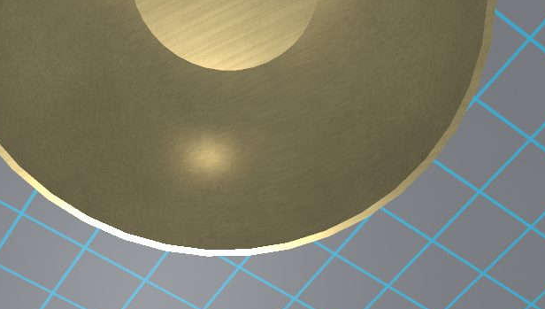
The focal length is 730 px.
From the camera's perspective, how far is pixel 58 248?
361mm

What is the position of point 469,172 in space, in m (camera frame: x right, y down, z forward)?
(0.092, 0.008, 0.339)

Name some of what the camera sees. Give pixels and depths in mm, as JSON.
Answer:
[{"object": "bowl", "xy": [215, 82], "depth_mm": 314}]

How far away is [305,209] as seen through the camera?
29.2cm

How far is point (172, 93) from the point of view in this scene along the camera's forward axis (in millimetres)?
314

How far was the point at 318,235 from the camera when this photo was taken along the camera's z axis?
28.2 cm

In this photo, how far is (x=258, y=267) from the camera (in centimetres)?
36.5

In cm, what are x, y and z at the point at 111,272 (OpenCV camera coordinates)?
(-8.1, 5.9, 36.7)

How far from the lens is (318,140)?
1.000 feet

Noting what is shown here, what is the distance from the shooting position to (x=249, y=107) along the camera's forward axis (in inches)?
12.43

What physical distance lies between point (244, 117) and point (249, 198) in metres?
0.037

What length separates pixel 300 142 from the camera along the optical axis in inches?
12.12
